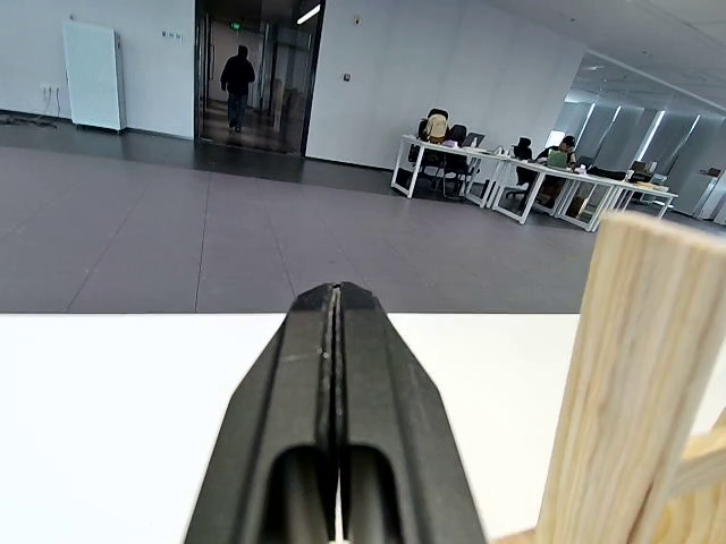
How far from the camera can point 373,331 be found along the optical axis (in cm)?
7.1

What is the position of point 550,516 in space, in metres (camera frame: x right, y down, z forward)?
(0.081, 0.098, 0.143)

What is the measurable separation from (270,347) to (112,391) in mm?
298

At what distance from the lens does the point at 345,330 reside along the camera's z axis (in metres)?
0.07

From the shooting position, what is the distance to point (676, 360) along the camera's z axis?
10.0cm

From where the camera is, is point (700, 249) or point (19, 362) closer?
point (700, 249)

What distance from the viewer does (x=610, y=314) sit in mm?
110

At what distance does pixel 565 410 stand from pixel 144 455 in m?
0.27

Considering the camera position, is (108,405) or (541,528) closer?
(541,528)

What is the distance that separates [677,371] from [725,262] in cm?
3.4

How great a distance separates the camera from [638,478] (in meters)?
0.11

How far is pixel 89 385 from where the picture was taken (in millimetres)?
287

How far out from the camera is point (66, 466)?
228mm

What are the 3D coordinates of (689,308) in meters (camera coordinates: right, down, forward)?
(0.092, 0.007, 0.095)

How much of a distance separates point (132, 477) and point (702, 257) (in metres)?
0.31

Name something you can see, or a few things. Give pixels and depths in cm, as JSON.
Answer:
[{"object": "standing leg", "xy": [641, 373], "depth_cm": 10.6}]

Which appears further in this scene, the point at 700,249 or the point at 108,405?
the point at 108,405

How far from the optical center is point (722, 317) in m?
0.09
